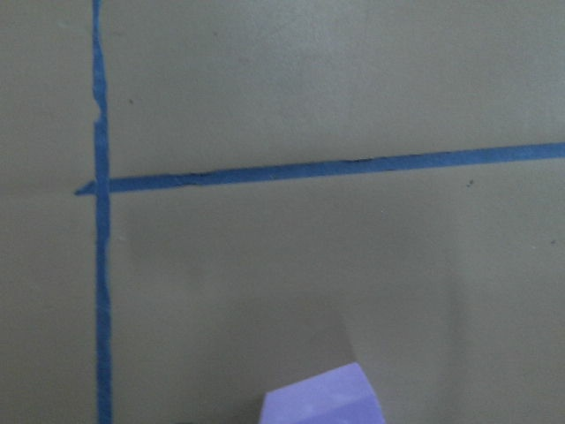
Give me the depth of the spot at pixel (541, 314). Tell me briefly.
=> About 26.2 cm.
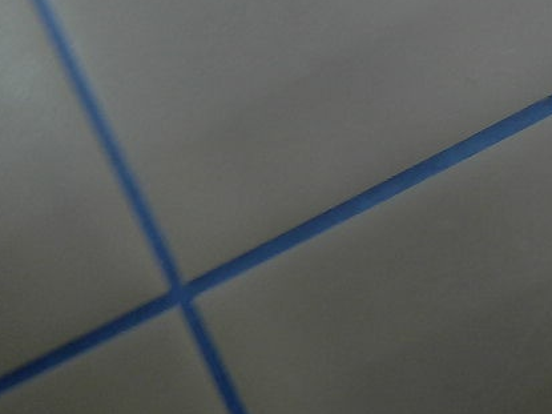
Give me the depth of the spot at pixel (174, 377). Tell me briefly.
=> About 37.8 cm.
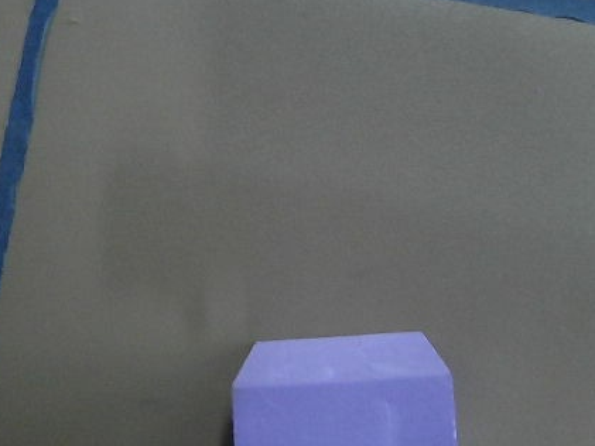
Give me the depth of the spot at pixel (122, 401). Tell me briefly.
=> About 24.7 cm.
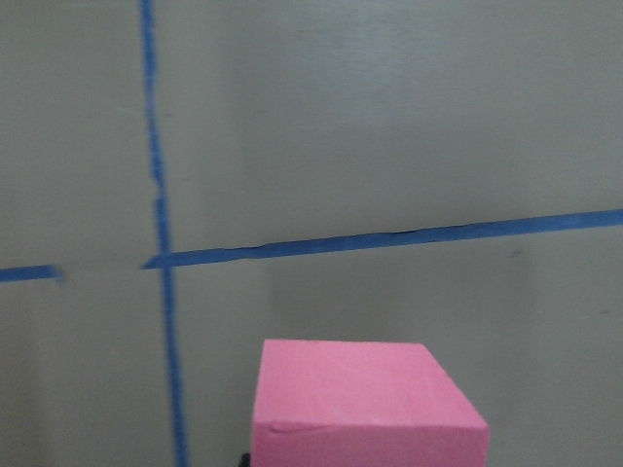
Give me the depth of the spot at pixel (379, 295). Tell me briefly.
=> About 30.7 cm.
